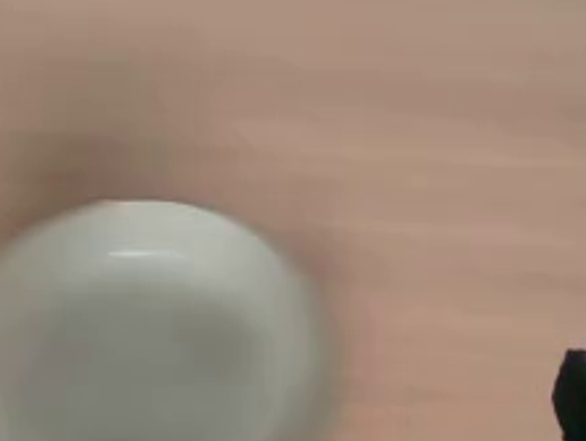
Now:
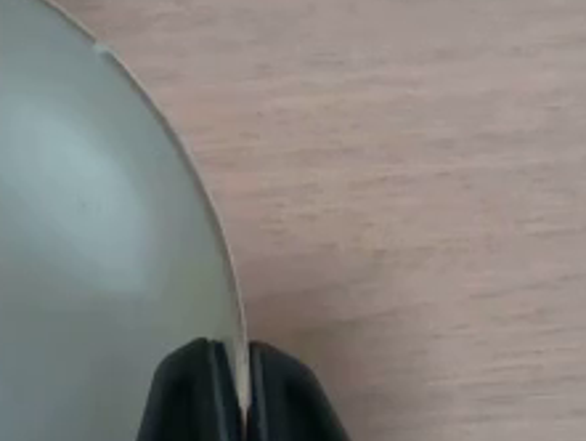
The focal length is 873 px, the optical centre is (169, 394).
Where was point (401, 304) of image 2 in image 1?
[441, 420]
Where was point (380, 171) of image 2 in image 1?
[443, 355]
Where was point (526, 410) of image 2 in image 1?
out of view
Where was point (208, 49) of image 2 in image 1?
[367, 282]
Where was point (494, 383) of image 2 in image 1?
out of view
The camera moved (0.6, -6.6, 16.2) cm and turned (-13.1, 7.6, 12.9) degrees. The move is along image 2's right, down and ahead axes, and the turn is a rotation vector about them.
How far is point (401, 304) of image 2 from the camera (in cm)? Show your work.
In image 1: (441, 420)
Lens distortion: small
Corrected for the turn = (441, 420) rotated by (13.1, -7.6, -12.9) degrees = (301, 173)
Disparity in y = 173 − 304 = -131 px
Pixels from centre = 173 − 394 = -221 px
Depth = (focal length × move down − pixels from centre × move ahead) / disparity = (873 × (-6.6) − (-221) × 16.2) / (-131) = (-5761.8 − (-3580.2)) / (-131) = -2181.6 / (-131) = 16.7 cm
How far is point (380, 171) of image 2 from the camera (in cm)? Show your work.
In image 1: (443, 355)
Lens distortion: small
Corrected for the turn = (443, 355) rotated by (13.1, -7.6, -12.9) degrees = (292, 106)
Disparity in x = 292 − 380 = -88 px
Pixels from centre = 292 − 169 = 123 px
Depth = (focal length × move right − pixels from centre × move ahead) / disparity = (873 × 0.6 − 123 × 16.2) / (-88) = (523.8 − 1992.6) / (-88) = -1468.8 / (-88) = 16.7 cm
